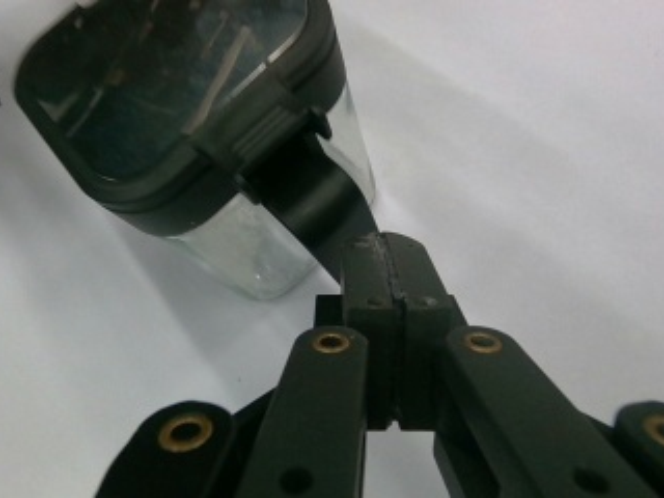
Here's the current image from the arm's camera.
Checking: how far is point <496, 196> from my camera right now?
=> 170 mm
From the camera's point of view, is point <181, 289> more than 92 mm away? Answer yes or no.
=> yes
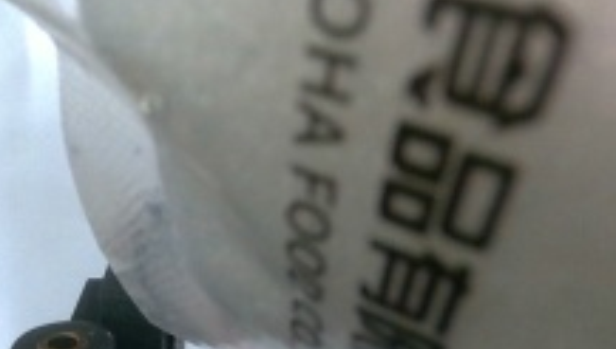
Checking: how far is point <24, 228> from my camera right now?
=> 194 mm
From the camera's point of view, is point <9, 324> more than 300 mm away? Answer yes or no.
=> no
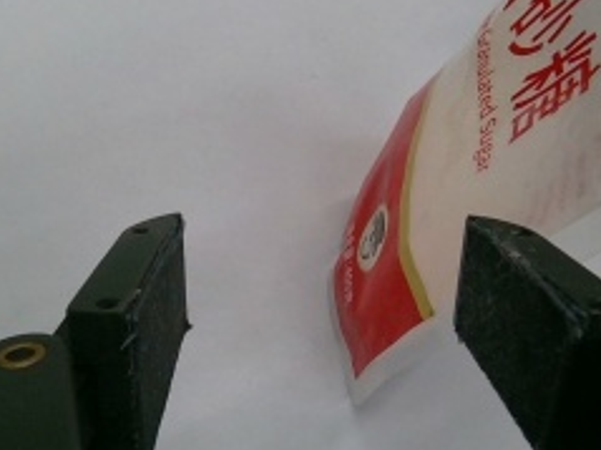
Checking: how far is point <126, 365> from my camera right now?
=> 73 mm
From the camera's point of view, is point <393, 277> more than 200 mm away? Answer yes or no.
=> no
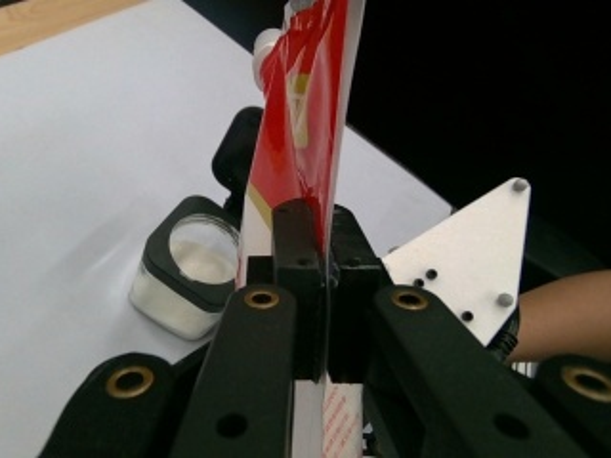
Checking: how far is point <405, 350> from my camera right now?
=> 64 mm
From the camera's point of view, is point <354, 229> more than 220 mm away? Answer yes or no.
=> no
